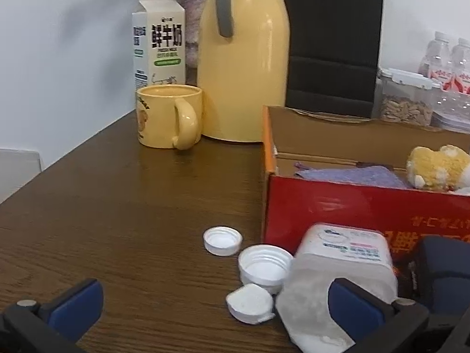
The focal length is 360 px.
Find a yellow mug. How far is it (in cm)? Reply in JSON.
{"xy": [170, 111], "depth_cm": 46.7}
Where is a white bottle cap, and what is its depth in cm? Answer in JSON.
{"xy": [219, 240], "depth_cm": 28.8}
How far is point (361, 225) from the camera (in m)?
0.26
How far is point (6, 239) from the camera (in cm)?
28.7
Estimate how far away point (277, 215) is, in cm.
26.2
